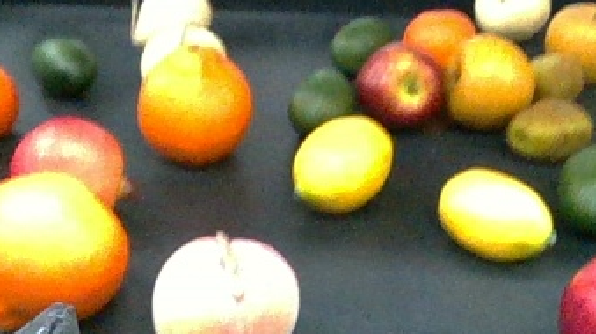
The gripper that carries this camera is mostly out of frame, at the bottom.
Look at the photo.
Prompt: Which way should I jog the tool to line it up with the bright yellow elongated lemon, left or right? Format: JSON
Response: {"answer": "right"}

Prompt: How much more forward travel do the fingers need to be level with the bright yellow elongated lemon (centimetres)? Format: JSON
Response: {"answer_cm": 32.7}

